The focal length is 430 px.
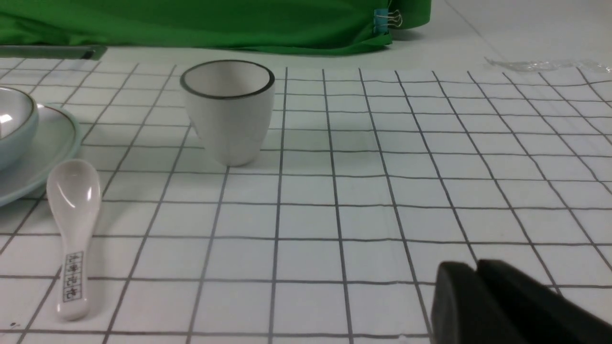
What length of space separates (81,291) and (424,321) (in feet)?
0.700

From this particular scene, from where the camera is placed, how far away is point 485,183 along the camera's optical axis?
380 millimetres

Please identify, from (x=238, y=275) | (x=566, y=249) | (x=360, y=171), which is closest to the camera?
(x=238, y=275)

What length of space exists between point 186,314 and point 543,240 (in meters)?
0.260

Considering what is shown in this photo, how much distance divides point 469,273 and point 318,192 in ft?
0.876

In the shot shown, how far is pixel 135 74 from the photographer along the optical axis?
1.752ft

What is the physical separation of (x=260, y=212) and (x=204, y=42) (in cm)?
35.7

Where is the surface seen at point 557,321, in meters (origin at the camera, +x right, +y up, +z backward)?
(0.045, -0.026, -0.081)

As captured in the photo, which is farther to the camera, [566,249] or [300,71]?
[300,71]

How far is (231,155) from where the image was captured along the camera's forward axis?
379mm

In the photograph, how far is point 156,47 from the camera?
60.3 cm

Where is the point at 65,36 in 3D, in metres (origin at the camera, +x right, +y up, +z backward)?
(-0.339, 0.197, -0.594)

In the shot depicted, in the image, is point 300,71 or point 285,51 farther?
point 285,51

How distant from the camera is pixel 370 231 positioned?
1.083ft

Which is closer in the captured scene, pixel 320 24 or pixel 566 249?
pixel 566 249

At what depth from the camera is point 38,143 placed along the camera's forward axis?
392 mm

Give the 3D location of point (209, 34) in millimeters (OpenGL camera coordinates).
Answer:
(-145, 201, -601)

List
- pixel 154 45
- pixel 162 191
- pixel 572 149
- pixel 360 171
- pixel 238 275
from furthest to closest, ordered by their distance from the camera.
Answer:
pixel 154 45, pixel 572 149, pixel 360 171, pixel 162 191, pixel 238 275

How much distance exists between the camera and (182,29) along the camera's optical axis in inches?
23.53

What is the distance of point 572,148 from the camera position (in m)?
0.430

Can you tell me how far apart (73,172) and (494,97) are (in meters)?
0.444

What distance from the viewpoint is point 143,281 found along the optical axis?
287 mm

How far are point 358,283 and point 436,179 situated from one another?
0.459 ft
